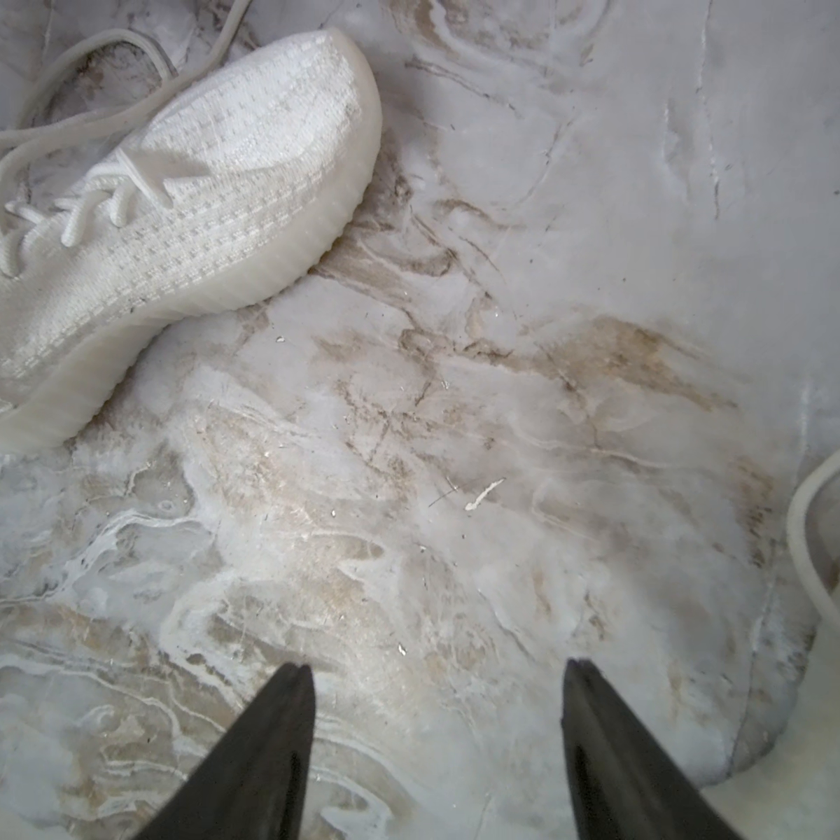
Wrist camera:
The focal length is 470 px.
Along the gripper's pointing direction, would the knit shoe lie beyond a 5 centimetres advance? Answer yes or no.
yes
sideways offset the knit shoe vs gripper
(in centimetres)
15.7 to the left
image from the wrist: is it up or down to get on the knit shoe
up
